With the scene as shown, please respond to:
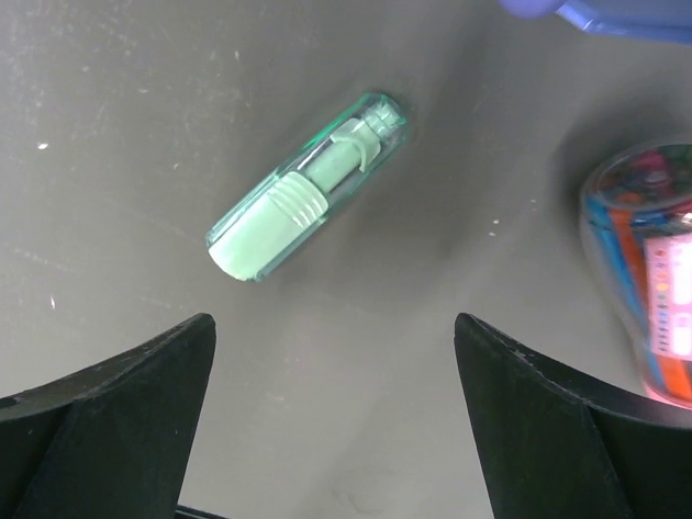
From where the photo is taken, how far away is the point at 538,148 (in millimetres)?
150

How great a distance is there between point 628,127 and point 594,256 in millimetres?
45

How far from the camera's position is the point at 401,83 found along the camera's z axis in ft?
0.463

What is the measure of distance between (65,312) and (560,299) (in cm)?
21.7

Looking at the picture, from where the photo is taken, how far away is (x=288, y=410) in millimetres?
218

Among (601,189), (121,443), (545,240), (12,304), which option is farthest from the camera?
(12,304)

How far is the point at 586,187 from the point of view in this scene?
0.144m

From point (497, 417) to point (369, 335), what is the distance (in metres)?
0.089

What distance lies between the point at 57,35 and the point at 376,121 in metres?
0.106

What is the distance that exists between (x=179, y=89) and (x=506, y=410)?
13.9 centimetres

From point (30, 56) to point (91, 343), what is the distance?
123 millimetres

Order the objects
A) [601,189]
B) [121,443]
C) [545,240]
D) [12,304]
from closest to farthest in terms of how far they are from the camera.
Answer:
[121,443]
[601,189]
[545,240]
[12,304]

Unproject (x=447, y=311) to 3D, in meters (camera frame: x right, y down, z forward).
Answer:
(0.044, 0.022, 0.185)

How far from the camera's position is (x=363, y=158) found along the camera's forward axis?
0.142 metres

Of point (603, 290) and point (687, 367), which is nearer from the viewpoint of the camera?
point (687, 367)

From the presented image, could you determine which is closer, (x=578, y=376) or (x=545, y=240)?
(x=578, y=376)

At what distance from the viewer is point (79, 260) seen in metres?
0.177

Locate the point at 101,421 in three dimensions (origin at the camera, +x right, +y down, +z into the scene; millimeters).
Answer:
(-44, 30, 77)

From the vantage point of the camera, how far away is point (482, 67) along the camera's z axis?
0.453 feet

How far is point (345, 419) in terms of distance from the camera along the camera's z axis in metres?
0.220

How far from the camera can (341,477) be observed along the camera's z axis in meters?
0.243

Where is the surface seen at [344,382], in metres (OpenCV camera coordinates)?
(-0.001, 0.059, 0.207)

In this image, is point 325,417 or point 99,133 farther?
point 325,417
